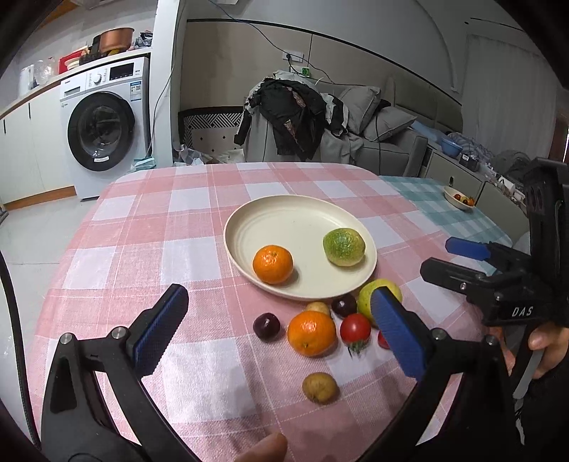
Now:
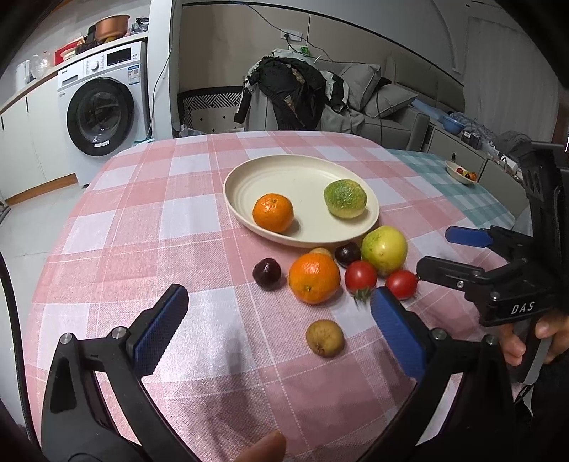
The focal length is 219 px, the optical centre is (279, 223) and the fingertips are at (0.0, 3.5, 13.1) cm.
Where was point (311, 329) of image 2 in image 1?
[307, 381]
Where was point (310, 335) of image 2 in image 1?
[306, 386]
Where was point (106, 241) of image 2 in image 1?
[107, 280]
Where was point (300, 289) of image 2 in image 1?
[298, 345]
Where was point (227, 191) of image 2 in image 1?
[228, 236]
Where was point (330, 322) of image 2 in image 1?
[325, 375]
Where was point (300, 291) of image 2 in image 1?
[298, 347]
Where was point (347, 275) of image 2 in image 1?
[343, 327]
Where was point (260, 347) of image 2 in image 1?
[260, 394]
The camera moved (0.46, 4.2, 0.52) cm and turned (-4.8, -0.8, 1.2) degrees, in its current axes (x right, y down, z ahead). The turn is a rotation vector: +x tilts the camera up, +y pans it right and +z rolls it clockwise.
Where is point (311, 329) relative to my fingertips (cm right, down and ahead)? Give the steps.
In image 1: (307, 381)
Lens distortion: too large to triangulate
Depth ≈ 16.6 cm
Right of the camera ≈ 2.7 cm
Down from the camera ≈ 8.8 cm
From the fingertips = (right, down, depth) - fingertips = (2.7, 8.8, 16.6) - (0.0, 3.5, 13.1) = (2.7, 5.3, 3.5) cm
Between the fingers? no
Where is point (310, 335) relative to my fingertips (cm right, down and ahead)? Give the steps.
In image 1: (306, 386)
Lens distortion: too large to triangulate
Depth ≈ 16.4 cm
Right of the camera ≈ 2.6 cm
Down from the camera ≈ 9.3 cm
From the fingertips = (right, down, depth) - fingertips = (2.6, 9.3, 16.4) - (0.0, 3.5, 13.1) = (2.6, 5.8, 3.3) cm
Between the fingers? no
